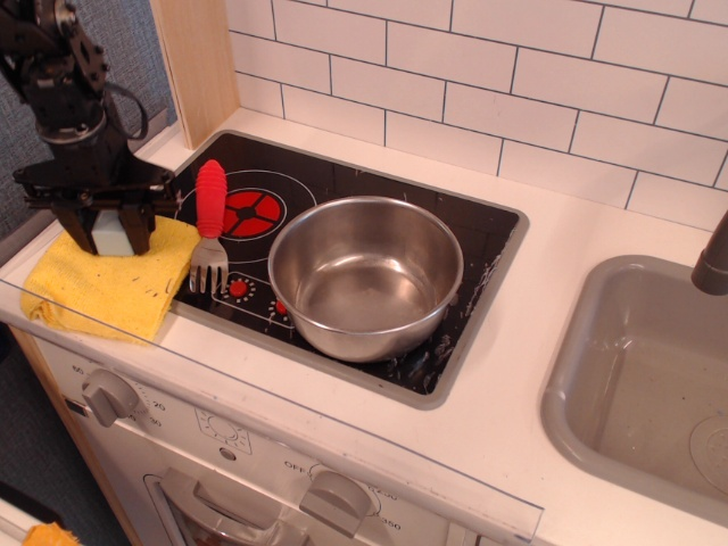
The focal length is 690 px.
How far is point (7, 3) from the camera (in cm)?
28.9
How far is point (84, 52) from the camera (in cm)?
38.6
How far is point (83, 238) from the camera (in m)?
0.473
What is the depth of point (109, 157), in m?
0.436
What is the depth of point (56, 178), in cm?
44.3
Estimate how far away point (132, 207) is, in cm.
44.9
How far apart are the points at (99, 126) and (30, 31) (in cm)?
8.8
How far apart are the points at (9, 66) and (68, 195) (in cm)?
10.0
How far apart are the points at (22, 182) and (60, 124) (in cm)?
6.8
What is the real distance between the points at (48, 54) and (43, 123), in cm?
5.3
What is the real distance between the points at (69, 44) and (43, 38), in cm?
2.8
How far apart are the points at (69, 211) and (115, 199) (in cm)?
2.9
